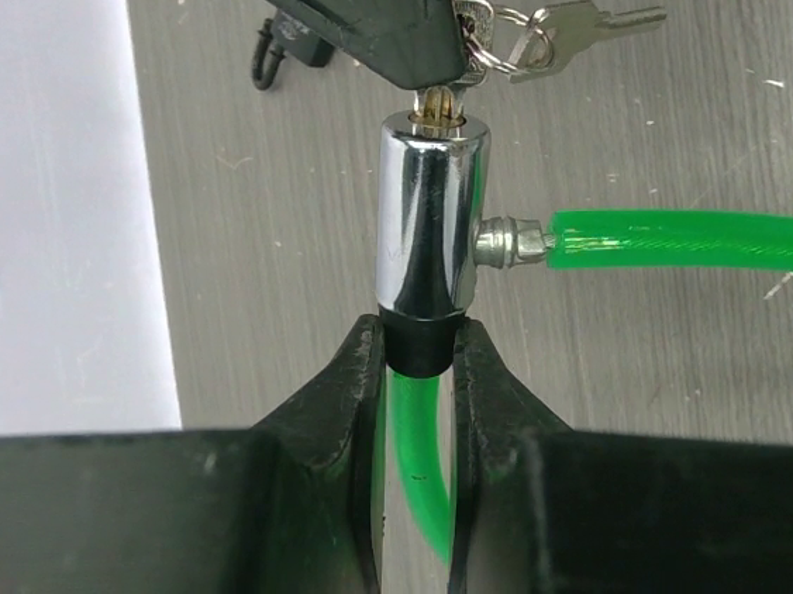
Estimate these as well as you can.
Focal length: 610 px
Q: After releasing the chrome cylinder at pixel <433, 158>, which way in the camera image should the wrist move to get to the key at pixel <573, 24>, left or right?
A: right
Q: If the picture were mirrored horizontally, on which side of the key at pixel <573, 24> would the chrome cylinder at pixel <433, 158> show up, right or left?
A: right
